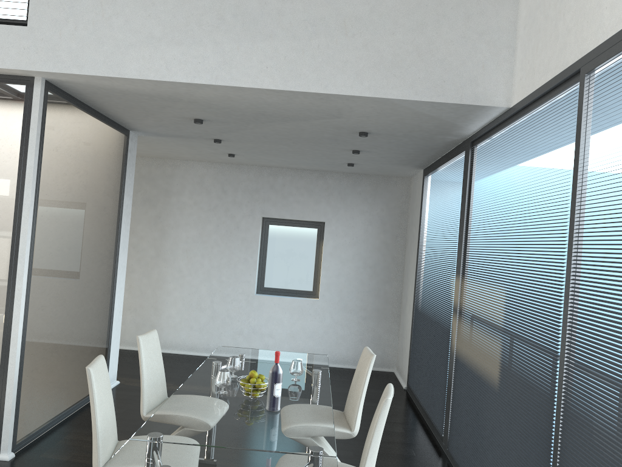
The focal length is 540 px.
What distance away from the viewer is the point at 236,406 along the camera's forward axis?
301 centimetres

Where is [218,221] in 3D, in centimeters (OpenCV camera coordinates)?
(-129, -17, 755)

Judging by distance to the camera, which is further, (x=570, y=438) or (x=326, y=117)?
(x=326, y=117)

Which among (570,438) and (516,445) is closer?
(570,438)

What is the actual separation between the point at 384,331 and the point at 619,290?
5461 mm

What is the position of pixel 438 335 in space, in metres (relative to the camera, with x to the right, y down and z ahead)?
(1.21, 0.97, 5.14)

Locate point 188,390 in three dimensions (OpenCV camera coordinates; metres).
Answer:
(-0.74, 0.95, 3.25)

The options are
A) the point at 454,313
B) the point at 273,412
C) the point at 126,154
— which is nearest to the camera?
the point at 273,412

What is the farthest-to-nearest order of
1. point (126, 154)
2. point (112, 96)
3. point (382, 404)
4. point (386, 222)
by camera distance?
point (386, 222), point (126, 154), point (112, 96), point (382, 404)

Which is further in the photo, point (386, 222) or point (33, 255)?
point (386, 222)

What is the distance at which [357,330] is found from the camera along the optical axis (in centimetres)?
750

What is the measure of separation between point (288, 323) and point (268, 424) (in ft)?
15.6

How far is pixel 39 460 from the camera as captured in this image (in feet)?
12.5

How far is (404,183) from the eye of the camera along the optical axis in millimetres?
7532

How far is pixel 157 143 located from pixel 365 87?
3.46 metres

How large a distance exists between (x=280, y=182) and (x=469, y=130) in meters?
3.61

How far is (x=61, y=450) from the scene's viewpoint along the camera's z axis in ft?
13.1

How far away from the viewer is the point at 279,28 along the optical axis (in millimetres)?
3666

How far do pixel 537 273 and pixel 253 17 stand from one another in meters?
2.46

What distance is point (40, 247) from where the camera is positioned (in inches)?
158

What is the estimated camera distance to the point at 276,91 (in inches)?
146

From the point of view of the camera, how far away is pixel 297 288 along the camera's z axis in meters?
7.73

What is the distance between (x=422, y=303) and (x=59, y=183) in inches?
153
